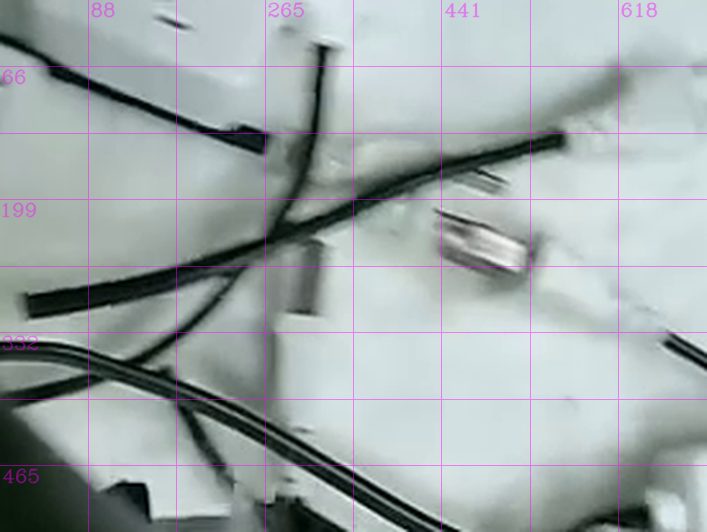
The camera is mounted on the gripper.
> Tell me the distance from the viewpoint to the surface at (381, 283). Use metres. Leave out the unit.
0.261
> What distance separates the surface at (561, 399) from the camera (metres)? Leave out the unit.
0.265
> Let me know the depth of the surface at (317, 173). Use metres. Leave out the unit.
0.264
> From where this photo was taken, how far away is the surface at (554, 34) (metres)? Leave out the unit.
0.291
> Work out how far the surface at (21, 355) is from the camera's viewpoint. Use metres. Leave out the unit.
0.225
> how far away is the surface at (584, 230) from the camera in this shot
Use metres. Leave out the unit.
0.279
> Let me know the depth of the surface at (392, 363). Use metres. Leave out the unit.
0.257
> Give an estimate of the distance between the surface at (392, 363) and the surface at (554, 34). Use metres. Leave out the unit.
0.093
